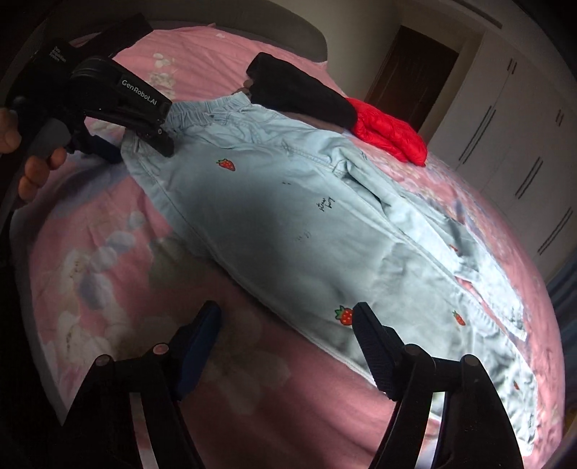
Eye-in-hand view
the spot at pixel 256,174 depth estimate	186 millimeters
the folded red jacket at 390,133 depth from viewpoint	433 millimeters
shallower of the black garment at 299,94 and the pink floral bed at 108,260	The pink floral bed
farther from lens, the spot at pixel 172,304 or the spot at pixel 255,433	The spot at pixel 172,304
farthest of the spot at pixel 396,165 and the spot at pixel 216,198	The spot at pixel 396,165
the spot at pixel 382,228 depth estimate	194 millimeters
